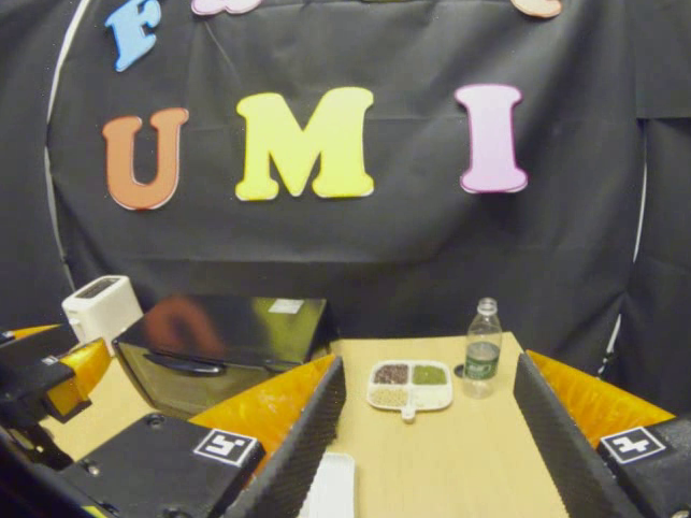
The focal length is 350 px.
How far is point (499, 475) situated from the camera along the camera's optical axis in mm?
372

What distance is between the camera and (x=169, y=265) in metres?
0.91

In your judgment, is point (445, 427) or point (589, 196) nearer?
point (445, 427)

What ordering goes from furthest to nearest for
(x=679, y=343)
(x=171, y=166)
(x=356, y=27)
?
(x=171, y=166)
(x=356, y=27)
(x=679, y=343)

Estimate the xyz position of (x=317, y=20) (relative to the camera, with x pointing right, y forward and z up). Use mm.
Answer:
(-109, 679, 665)

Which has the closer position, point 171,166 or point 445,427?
point 445,427

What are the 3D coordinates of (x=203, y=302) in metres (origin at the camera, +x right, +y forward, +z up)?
(-0.273, 0.619, -0.097)

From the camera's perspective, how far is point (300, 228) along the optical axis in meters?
0.83

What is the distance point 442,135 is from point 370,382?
61.6 cm

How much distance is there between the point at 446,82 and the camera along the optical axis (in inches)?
26.66

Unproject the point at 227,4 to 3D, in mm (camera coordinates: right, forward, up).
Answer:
(-398, 691, 786)

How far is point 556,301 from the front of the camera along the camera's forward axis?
0.78 m

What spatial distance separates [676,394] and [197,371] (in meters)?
0.97

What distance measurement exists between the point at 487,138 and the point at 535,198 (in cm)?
20.2

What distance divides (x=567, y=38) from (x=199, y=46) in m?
0.99

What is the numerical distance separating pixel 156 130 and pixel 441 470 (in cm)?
107.3

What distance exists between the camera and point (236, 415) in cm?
10.4

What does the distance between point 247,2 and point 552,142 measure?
93.6 centimetres

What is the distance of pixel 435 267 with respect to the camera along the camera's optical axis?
0.80 metres

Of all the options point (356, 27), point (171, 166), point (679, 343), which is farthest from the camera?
point (171, 166)

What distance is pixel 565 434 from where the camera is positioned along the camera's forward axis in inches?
2.94

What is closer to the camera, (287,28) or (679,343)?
(679,343)

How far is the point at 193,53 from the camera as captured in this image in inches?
29.05
